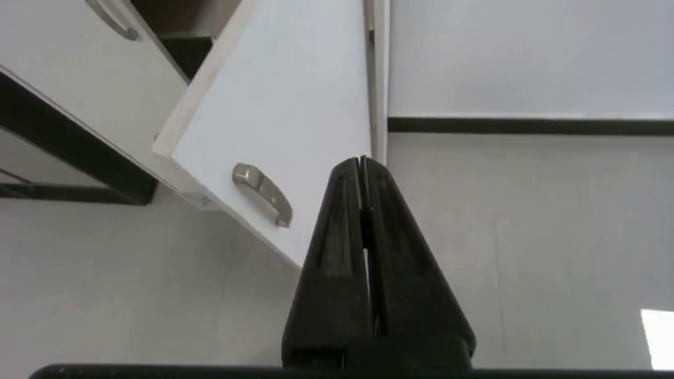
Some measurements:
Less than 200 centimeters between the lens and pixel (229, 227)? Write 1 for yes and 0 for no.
1
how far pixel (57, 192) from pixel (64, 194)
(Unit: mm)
Approx. 29 millimeters
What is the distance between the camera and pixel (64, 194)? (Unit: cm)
Approx. 115.6 centimeters
